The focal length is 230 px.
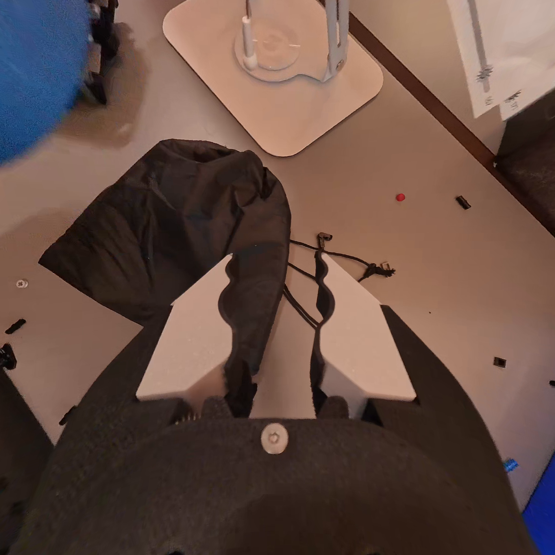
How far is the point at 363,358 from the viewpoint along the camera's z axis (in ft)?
0.234

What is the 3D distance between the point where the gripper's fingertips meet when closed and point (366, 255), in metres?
0.124

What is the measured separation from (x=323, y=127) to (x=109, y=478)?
0.302 m

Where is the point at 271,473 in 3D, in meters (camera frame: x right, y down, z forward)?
(-0.001, 0.037, 0.044)

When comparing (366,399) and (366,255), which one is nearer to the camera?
(366,399)

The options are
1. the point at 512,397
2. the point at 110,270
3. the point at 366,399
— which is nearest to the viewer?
the point at 366,399

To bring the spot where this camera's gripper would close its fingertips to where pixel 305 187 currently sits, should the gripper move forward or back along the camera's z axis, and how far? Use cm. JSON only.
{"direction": "forward", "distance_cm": 9.4}

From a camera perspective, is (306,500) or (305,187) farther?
(305,187)

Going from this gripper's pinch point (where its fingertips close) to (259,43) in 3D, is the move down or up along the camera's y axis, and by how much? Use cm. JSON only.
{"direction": "up", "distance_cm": 24.3}

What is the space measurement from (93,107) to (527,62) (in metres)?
0.354

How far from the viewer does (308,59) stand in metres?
0.260

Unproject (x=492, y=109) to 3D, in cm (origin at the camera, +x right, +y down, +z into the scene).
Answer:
(24.4, -19.1, 26.4)

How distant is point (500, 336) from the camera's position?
229 millimetres

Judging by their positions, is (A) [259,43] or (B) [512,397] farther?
(A) [259,43]

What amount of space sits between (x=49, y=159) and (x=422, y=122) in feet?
1.321

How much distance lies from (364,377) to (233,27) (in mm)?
382

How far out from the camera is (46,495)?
4.4 centimetres

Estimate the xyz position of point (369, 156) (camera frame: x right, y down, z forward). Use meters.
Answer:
(0.100, -0.132, 0.253)

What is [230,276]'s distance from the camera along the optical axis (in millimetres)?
113

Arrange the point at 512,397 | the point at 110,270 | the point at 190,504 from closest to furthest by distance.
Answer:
the point at 190,504 → the point at 110,270 → the point at 512,397

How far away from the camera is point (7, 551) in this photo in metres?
0.175

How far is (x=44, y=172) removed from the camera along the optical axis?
240mm

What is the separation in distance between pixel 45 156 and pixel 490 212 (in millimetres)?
470

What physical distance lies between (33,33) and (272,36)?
0.279 metres

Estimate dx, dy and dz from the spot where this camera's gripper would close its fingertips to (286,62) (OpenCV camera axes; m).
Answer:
(0.009, -0.220, 0.102)

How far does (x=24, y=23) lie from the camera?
0.224ft

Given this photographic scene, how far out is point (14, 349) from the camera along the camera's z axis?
0.703 ft
